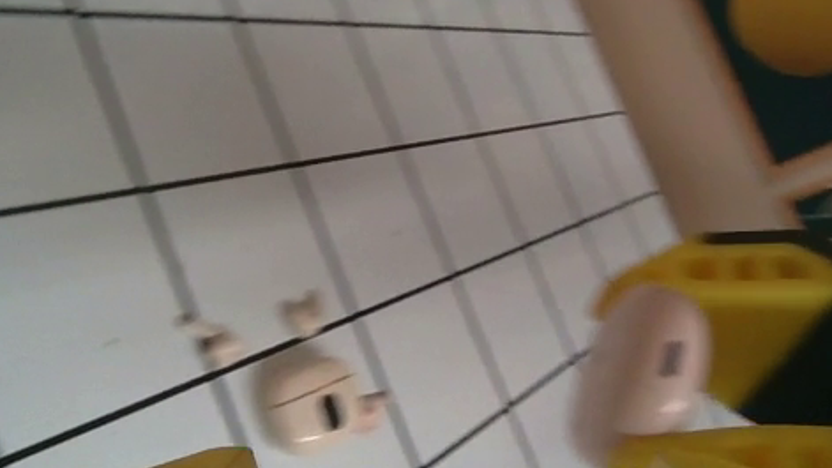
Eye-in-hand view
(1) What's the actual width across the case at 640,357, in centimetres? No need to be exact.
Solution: Probably around 3 centimetres.
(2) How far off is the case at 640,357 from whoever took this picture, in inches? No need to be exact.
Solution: Somewhere near 6 inches.
